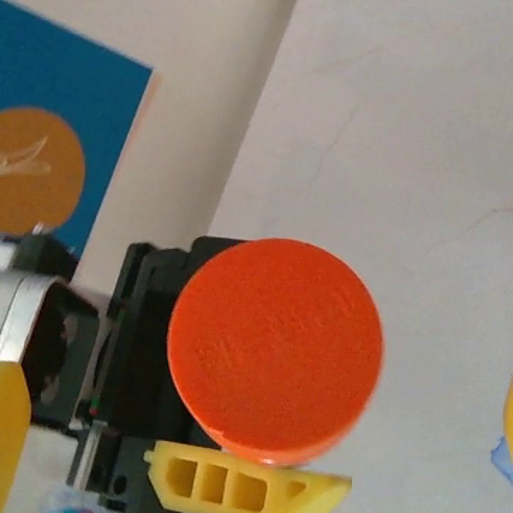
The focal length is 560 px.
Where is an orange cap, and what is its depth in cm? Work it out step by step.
Position in the image: (276, 341)
Edge pixels: (199, 271), (353, 425)
Size in the image = sqrt((353 - 199)^2 + (425 - 271)^2) = 218 px
Real size: about 5.0 cm
Depth = focal length * real size / size in the image = 560 * 5.0 / 218 = 12.8 cm
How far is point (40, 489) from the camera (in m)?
0.76
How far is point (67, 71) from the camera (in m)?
0.69
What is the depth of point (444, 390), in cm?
40.0
